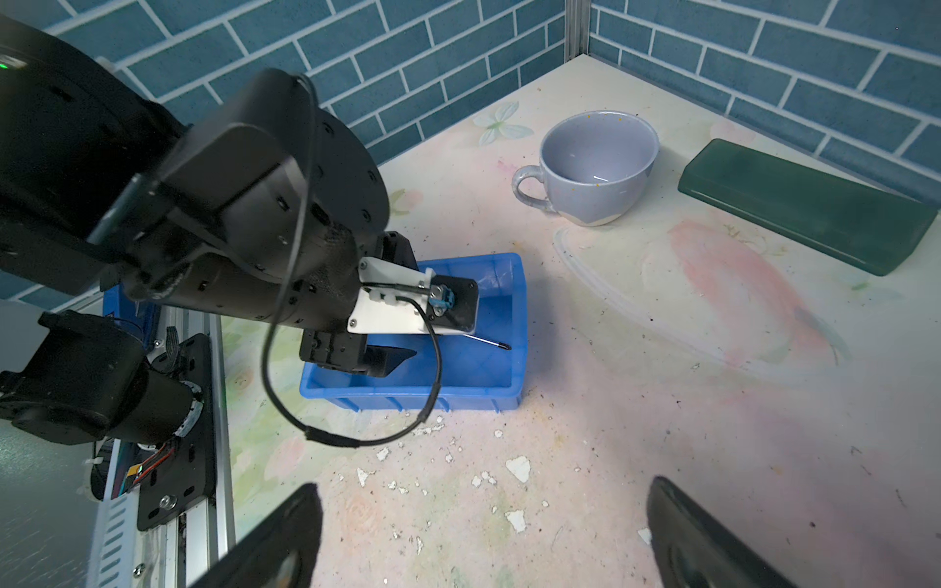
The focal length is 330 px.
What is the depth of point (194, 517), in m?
0.31
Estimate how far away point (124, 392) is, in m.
0.28
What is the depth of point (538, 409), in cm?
30.4
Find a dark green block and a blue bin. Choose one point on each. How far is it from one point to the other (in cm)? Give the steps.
Dark green block: pixel (864, 225), depth ≈ 30.9 cm
Blue bin: pixel (482, 374), depth ≈ 33.0 cm
Offset across the image ≈ 38.2 cm
Depth offset = 33.0 - 30.9 = 2.1 cm
Distance = √(offset across the image² + depth offset²) = √(38.2² + 2.1²) = 38.3 cm
